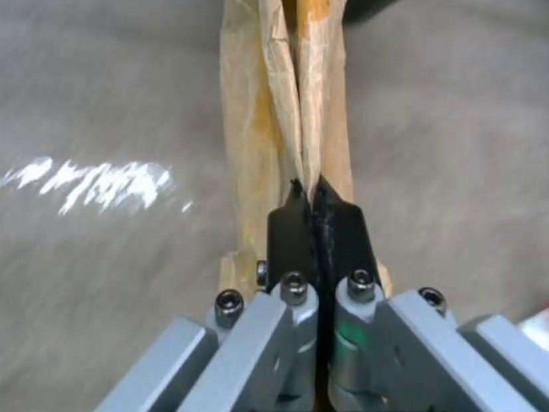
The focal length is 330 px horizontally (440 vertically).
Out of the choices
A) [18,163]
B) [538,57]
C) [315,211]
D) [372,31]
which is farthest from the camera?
[538,57]

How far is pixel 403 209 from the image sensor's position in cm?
41.5

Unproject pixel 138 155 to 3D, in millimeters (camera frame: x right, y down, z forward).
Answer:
(-145, -41, 345)

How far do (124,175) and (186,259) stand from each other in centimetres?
9.3

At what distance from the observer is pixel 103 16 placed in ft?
1.310

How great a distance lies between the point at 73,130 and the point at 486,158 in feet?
1.836

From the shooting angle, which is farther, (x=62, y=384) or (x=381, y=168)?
(x=381, y=168)

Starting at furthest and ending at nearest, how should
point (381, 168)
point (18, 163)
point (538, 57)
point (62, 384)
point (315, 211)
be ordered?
point (538, 57) → point (381, 168) → point (18, 163) → point (62, 384) → point (315, 211)

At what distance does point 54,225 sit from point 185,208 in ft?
0.385

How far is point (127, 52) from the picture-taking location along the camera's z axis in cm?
38.9

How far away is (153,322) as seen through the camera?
0.290 meters

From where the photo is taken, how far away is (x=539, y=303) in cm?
41.7

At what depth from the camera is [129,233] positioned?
12.32 inches

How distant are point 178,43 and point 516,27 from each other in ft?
2.308

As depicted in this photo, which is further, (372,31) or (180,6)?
(372,31)

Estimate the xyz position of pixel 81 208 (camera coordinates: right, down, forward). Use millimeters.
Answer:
(-185, 2, 309)

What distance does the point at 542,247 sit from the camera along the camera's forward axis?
457mm

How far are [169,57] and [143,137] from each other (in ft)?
0.320

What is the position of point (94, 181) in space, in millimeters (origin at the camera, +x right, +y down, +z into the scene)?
(-179, -18, 322)

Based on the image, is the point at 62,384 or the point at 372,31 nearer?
the point at 62,384

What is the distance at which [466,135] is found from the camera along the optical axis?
0.502 metres

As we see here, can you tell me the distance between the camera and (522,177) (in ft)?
1.647
